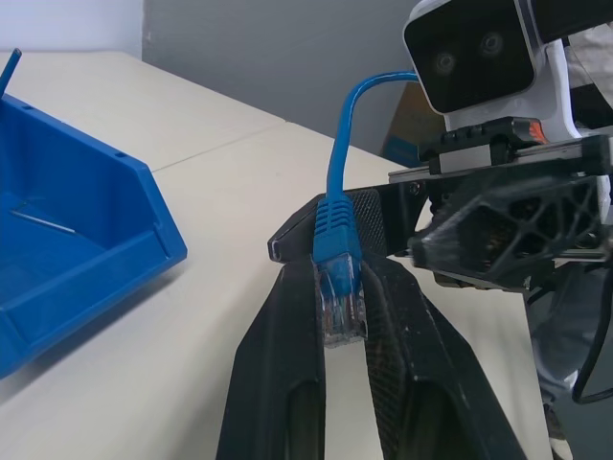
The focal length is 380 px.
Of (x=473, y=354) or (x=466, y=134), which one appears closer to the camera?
(x=473, y=354)

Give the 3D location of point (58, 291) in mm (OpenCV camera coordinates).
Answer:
(-118, 29, 179)

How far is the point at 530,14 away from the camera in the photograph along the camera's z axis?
123 millimetres

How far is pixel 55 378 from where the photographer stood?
7.31 inches

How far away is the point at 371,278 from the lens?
8.1 cm

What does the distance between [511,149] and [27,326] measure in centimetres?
21.0

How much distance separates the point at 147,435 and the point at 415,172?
0.17 metres

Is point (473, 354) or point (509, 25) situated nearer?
point (473, 354)

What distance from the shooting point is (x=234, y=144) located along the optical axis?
0.50 m

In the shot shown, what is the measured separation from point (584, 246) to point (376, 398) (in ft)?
0.26

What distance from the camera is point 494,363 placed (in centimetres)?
27.9

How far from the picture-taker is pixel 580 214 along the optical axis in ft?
0.33

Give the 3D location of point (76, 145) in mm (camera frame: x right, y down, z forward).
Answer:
(-146, -55, 237)

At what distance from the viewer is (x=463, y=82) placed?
141 mm

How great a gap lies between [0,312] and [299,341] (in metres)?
0.16

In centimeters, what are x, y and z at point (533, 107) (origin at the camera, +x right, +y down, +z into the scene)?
(8.4, -4.6, 13.8)

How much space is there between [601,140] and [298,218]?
0.09m

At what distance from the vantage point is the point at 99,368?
0.20 meters

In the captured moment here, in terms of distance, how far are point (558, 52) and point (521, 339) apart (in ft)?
0.83

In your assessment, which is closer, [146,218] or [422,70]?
[422,70]

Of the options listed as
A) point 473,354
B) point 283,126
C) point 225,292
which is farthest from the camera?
point 283,126

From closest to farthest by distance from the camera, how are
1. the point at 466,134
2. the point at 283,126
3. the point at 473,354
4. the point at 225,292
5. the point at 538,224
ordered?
the point at 473,354 → the point at 538,224 → the point at 466,134 → the point at 225,292 → the point at 283,126

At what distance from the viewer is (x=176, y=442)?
17.8 centimetres
